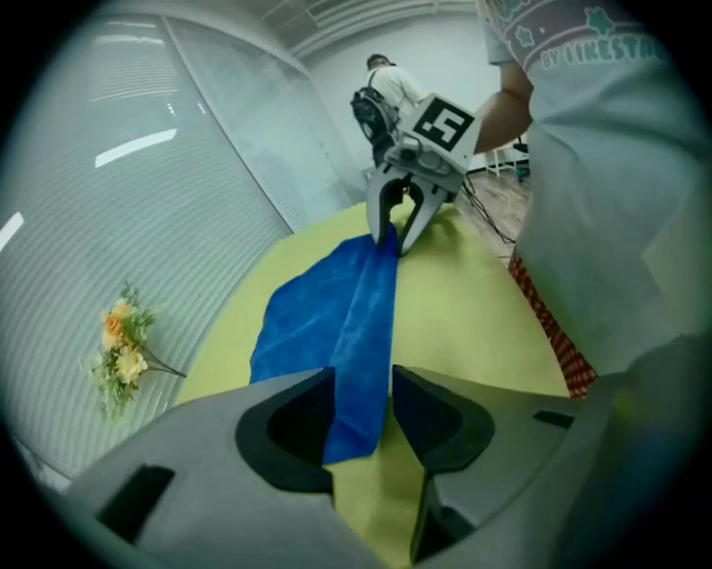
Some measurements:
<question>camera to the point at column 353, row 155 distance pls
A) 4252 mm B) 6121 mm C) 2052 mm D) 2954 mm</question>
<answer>C) 2052 mm</answer>
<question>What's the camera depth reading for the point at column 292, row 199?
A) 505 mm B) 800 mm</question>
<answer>B) 800 mm</answer>
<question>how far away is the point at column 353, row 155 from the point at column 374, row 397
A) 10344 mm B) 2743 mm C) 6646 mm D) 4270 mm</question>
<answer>B) 2743 mm</answer>
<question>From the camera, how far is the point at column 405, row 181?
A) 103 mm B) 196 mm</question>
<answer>B) 196 mm</answer>
